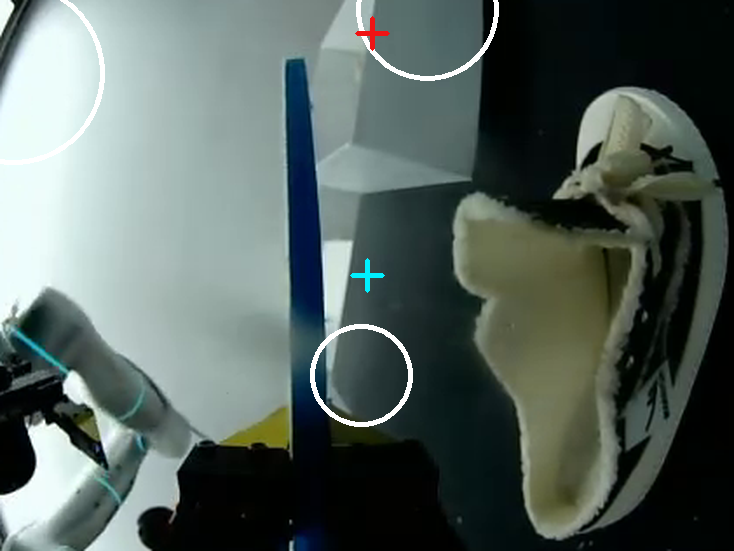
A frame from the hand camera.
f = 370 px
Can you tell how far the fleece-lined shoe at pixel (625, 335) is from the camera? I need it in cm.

11.1

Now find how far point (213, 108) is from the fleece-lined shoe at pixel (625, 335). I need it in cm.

166.5

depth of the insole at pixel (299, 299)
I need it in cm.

8.9

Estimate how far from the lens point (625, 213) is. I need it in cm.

12.3

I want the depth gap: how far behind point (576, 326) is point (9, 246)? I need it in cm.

93.4

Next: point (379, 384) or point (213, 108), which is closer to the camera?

point (379, 384)

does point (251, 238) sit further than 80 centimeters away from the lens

yes

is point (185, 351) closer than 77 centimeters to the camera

no

